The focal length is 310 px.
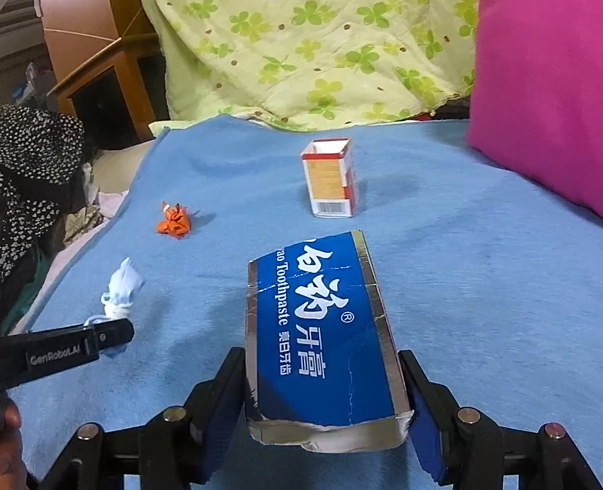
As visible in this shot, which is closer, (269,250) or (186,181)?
(269,250)

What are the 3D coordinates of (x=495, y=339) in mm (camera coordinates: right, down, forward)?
(141, 67, 186)

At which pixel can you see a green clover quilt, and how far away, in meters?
(313,15), 0.764 meters

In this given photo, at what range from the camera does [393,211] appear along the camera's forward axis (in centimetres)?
33.6

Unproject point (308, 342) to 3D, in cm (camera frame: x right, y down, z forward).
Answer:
(0.2, 3.4, 10.5)

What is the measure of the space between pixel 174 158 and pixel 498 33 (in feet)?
2.126

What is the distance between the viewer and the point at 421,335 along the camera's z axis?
0.205m

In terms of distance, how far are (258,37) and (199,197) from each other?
63.8cm

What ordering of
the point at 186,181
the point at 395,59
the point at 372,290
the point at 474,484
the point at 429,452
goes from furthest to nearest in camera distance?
1. the point at 395,59
2. the point at 186,181
3. the point at 372,290
4. the point at 429,452
5. the point at 474,484

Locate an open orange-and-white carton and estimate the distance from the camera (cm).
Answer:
(330, 180), 33.1 cm

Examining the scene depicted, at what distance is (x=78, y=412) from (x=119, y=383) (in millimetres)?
61

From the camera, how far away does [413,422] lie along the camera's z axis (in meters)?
0.081

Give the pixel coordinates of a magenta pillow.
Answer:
(580, 86)

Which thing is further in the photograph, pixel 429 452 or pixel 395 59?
pixel 395 59

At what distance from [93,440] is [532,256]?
33.6 cm

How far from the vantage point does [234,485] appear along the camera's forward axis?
150 millimetres

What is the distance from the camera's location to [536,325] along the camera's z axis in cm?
18.5

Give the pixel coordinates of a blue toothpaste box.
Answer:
(322, 334)

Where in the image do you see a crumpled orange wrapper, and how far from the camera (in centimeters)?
(174, 220), 42.0 centimeters

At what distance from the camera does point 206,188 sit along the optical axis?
1.802 feet

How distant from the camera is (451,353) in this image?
0.188 meters

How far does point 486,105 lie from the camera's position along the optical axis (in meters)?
0.367
